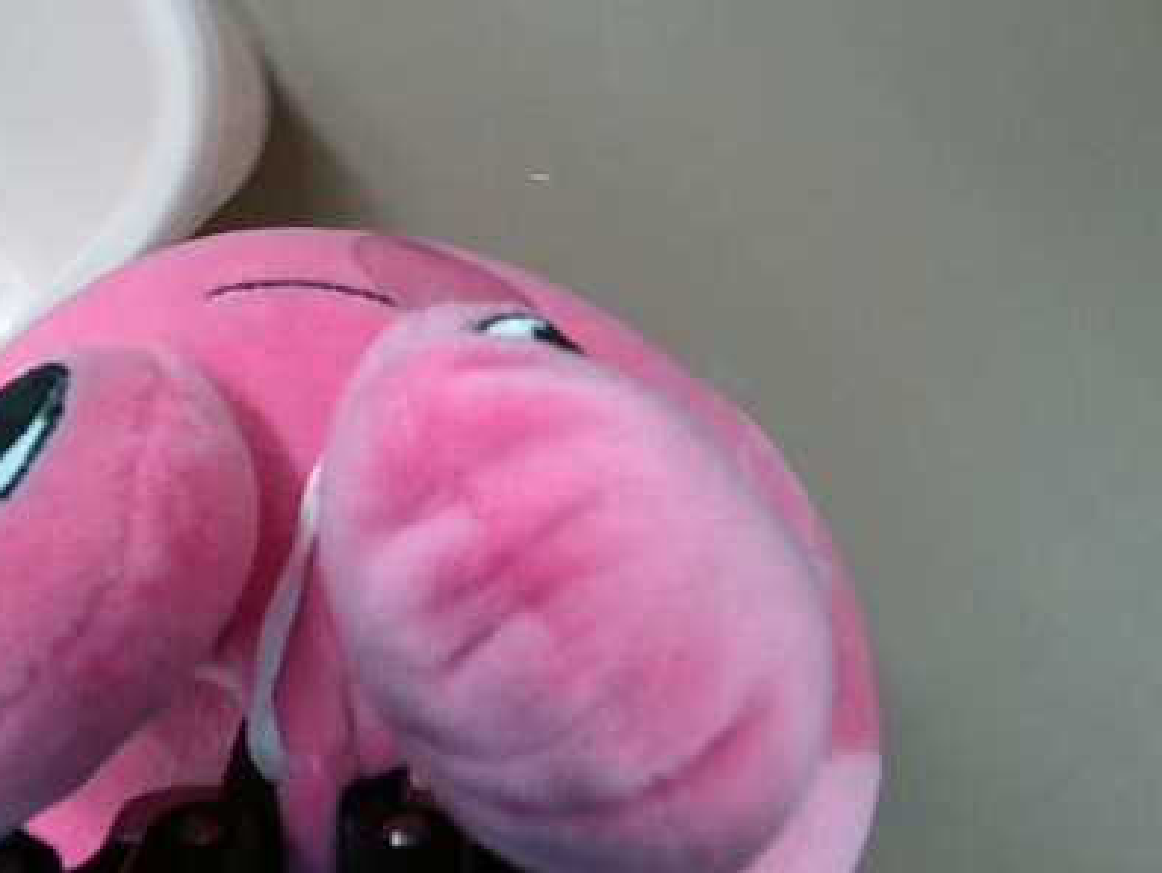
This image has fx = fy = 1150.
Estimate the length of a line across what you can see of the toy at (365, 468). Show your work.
Actual span ≈ 8.0 cm
Endpoints: (287, 844), (412, 243)
Apparent span = √((412 - 287)² + (844 - 243)²) = 614 px
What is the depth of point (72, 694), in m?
0.100
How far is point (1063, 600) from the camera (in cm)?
42.1
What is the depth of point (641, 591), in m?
0.098
